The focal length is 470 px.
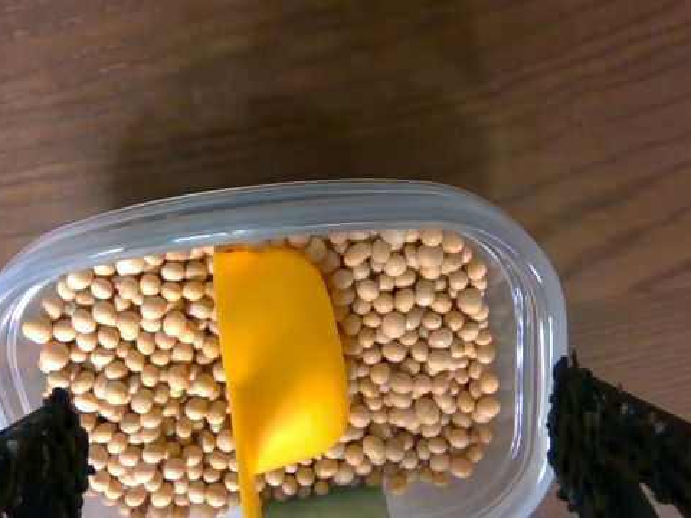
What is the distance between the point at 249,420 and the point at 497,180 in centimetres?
13.1

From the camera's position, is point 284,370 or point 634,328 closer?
point 284,370

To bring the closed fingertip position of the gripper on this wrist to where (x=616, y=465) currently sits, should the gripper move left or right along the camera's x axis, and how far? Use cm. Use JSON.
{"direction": "right", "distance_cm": 4.8}

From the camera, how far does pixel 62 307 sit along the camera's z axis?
12.8 cm

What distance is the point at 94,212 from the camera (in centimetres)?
17.4

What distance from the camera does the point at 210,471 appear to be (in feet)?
0.50

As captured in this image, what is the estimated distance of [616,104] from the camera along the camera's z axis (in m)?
0.19

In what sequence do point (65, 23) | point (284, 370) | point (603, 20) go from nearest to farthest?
point (284, 370) → point (65, 23) → point (603, 20)

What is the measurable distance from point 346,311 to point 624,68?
0.14m

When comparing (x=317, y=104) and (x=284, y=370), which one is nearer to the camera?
(x=284, y=370)

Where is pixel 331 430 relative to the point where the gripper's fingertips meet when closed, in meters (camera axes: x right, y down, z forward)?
(0.005, 0.015, 0.040)

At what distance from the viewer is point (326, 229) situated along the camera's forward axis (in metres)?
0.12

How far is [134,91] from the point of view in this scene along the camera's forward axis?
0.535 feet

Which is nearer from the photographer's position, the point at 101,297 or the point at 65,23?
the point at 101,297

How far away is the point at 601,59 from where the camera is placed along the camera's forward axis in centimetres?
18.1

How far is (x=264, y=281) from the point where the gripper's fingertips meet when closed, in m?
0.04

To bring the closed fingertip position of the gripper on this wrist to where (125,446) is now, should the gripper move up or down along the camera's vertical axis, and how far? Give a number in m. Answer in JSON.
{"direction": "down", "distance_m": 0.025}

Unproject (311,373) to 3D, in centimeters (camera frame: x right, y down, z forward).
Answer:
(-1.0, 3.2, 12.9)

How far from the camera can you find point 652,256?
210mm

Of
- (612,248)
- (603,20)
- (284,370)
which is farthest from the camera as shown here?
(612,248)

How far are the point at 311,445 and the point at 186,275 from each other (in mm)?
61

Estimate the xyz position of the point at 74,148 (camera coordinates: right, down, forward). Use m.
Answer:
(-0.102, -0.042, 0.166)

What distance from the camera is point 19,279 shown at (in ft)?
0.36

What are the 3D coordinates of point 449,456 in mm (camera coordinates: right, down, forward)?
(35, 67, 161)

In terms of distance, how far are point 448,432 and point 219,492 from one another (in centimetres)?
7.9

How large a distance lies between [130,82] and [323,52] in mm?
71

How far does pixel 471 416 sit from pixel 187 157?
137 mm
